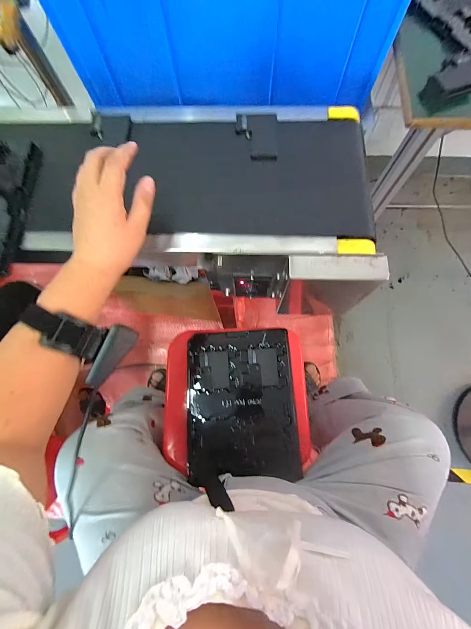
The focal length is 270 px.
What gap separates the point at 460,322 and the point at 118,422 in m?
1.386

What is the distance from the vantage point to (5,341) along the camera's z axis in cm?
24.4

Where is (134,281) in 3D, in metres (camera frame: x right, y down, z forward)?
(-0.383, -0.123, 1.015)

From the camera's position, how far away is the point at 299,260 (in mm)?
345

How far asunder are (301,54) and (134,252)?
47.2cm

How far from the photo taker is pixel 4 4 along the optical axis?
0.485m

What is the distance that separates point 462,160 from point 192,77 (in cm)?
151.1

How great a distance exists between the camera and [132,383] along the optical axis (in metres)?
1.059

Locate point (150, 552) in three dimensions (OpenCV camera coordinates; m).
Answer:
(-0.055, 0.154, 0.174)

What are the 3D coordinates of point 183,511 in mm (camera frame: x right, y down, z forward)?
(-40, 153, 209)

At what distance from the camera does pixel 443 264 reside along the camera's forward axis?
118.1 centimetres

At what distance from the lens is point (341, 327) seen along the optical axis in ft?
3.625

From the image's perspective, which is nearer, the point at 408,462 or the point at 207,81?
the point at 408,462

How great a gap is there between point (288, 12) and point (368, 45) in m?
0.143

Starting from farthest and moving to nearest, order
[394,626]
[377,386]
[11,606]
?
[377,386] > [394,626] > [11,606]

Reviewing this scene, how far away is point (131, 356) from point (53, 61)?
2.885 feet

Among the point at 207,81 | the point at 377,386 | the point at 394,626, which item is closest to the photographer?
the point at 394,626

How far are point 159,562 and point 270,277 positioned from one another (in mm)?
343

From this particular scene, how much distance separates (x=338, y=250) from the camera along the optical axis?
35.2 centimetres

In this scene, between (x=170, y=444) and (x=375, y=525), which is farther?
(x=170, y=444)

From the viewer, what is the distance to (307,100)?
530mm

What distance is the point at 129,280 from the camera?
3.293 feet
